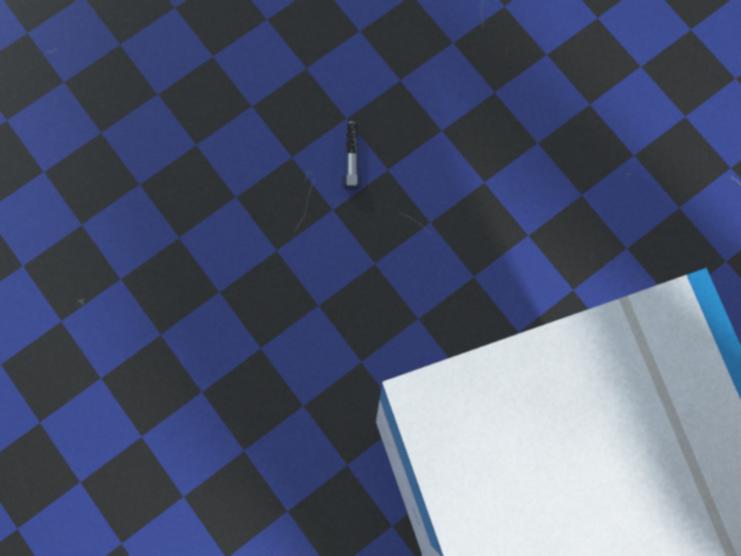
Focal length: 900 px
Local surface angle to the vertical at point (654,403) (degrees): 90
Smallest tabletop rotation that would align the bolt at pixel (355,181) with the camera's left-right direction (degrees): 90
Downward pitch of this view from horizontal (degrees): 78
